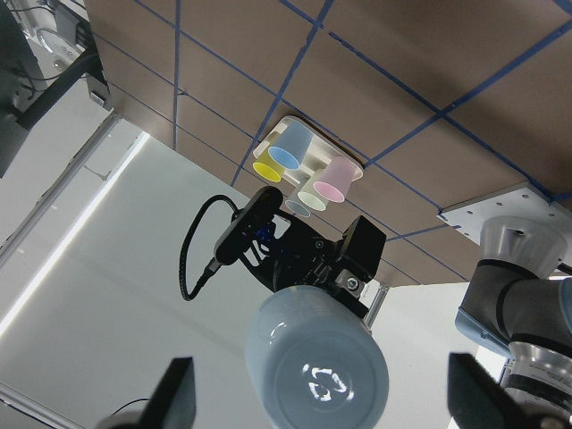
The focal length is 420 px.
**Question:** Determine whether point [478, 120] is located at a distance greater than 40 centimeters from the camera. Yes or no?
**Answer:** yes

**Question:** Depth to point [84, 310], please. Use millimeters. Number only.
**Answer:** 2292

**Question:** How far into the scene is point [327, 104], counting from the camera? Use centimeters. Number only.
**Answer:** 78.2

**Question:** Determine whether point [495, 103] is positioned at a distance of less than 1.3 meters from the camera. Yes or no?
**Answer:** yes

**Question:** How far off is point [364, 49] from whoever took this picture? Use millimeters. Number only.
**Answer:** 618

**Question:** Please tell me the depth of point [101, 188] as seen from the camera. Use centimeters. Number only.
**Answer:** 242.7

